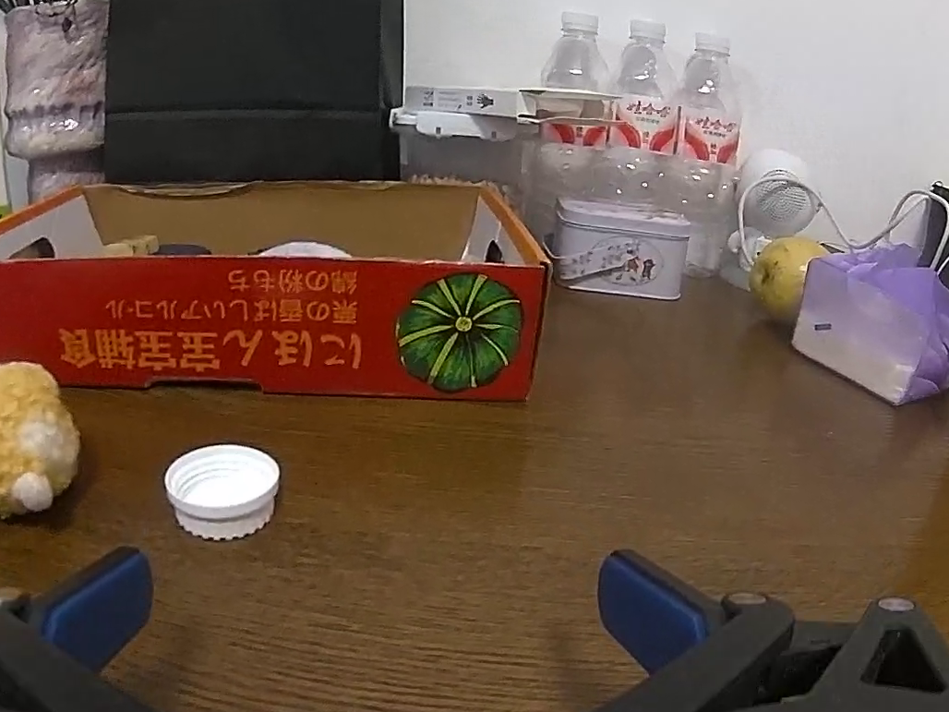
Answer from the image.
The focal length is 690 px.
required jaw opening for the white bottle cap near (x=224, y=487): 1.5 inches
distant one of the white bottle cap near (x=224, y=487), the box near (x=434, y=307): the box
